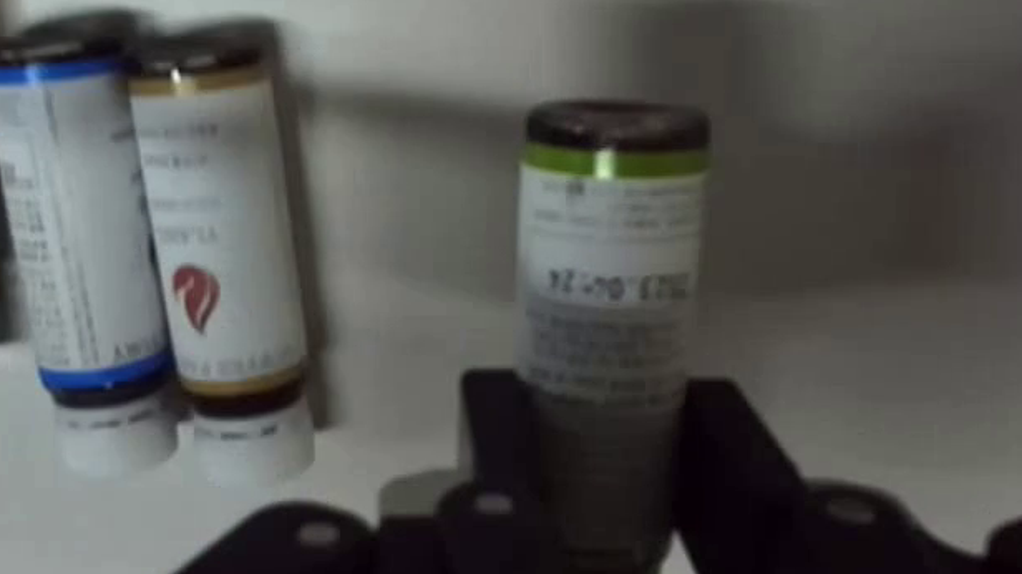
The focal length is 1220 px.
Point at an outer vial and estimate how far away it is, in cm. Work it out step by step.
Location: (613, 163)
Opposite edges: (520, 339), (686, 348)
Size in the image = √((686 - 520)² + (348 - 339)²) = 166 px
Physical size ≈ 2.1 cm
Depth = focal length · physical size / size in the image = 1220 · 2.1 / 166 = 15.4 cm
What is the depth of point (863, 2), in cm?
20.8
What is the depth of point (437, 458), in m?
0.239
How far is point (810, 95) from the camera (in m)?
0.214
